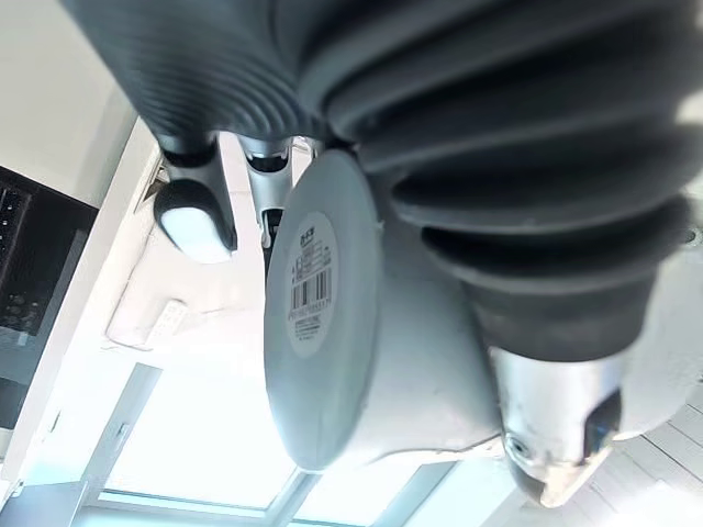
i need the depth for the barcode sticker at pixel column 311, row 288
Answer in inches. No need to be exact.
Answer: Along the camera's viewing axis, the barcode sticker at pixel column 311, row 288 is 4 in out.
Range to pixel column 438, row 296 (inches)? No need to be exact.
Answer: The z-distance from the camera to pixel column 438, row 296 is 3 in.
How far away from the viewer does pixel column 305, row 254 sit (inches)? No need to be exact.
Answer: From the viewpoint of this photo, pixel column 305, row 254 is 4 in away.
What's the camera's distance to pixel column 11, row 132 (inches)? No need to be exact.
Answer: In camera coordinates, pixel column 11, row 132 has a depth of 21 in.
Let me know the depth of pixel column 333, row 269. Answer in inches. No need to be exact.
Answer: The distance from the camera to pixel column 333, row 269 is 3 in.
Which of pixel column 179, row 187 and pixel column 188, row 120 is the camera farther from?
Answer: Of the two, pixel column 179, row 187 and pixel column 188, row 120, the farther is pixel column 179, row 187.
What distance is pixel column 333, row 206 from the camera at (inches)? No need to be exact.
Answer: The camera sees pixel column 333, row 206 at a depth of 3 in.
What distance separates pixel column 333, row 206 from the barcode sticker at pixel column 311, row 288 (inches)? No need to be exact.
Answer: Going straight from pixel column 333, row 206 to the barcode sticker at pixel column 311, row 288 covers 1 in.
